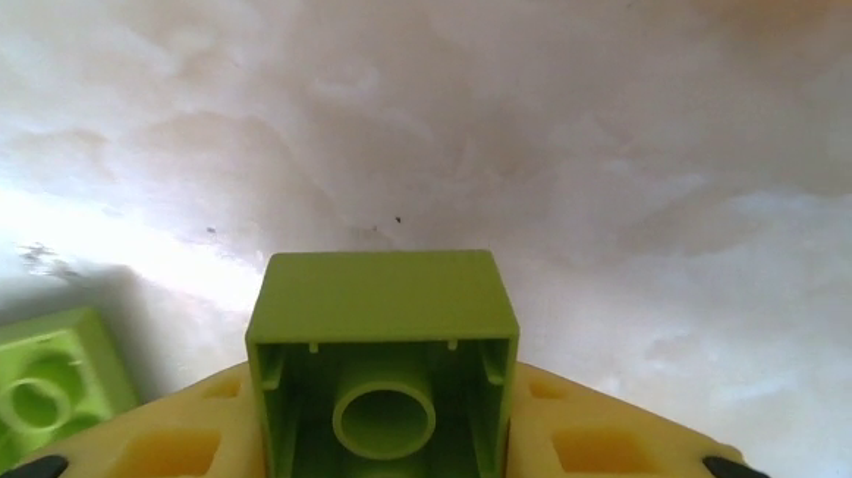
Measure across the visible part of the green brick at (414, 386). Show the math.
Actual size ≈ 3.1 cm
Endpoints: (254, 386), (509, 386)
Apparent size = 509 − 254 = 255 px
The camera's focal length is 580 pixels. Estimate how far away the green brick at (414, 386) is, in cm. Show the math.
Depth = focal length × actual size ÷ apparent size = 580 × 3.1 ÷ 255 = 7.1 cm
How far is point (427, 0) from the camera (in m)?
0.107
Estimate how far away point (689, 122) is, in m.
0.114
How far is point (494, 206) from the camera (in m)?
0.118
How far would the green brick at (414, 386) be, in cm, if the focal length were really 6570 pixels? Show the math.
Depth = focal length × actual size ÷ apparent size = 6570 × 3.1 ÷ 255 = 79.9 cm
